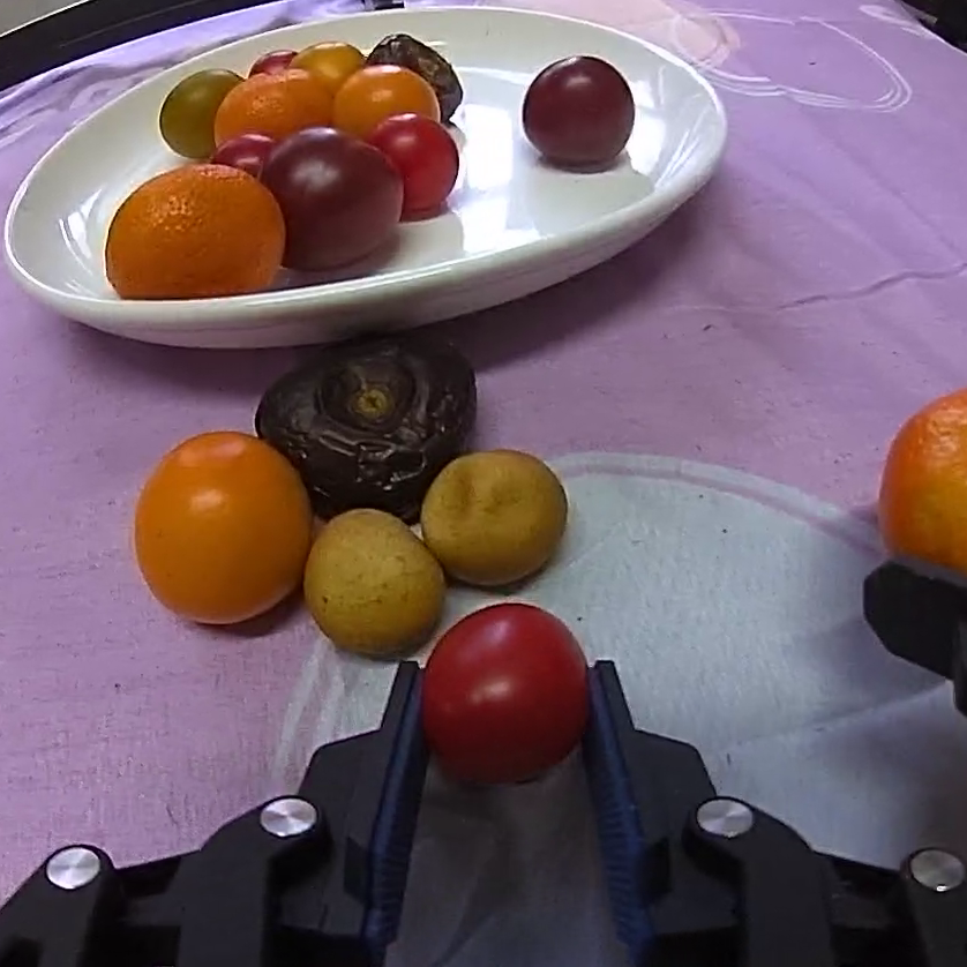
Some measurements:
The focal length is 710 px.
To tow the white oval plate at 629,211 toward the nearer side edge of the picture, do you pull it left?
no
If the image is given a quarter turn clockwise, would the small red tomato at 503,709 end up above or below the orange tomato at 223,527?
below
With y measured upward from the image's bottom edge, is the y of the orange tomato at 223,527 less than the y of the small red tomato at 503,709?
no
